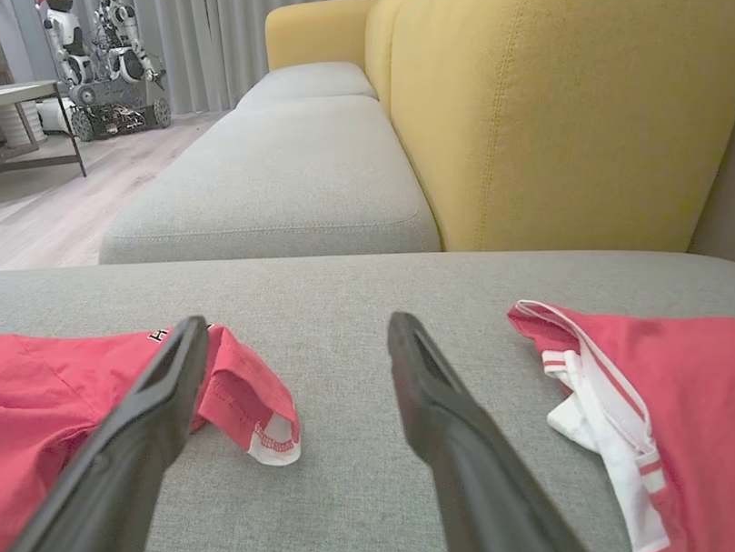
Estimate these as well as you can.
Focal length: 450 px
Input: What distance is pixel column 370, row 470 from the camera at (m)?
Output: 0.257 metres
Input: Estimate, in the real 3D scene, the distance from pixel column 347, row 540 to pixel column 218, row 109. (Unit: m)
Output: 3.988 metres
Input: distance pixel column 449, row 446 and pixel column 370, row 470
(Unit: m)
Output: 0.198 metres
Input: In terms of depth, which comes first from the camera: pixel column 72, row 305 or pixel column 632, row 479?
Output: Pixel column 632, row 479
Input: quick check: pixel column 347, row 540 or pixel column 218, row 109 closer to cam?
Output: Pixel column 347, row 540
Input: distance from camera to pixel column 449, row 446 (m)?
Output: 0.078 metres
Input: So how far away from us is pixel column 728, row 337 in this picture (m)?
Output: 0.315 metres
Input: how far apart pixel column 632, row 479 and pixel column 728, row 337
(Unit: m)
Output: 0.138 metres
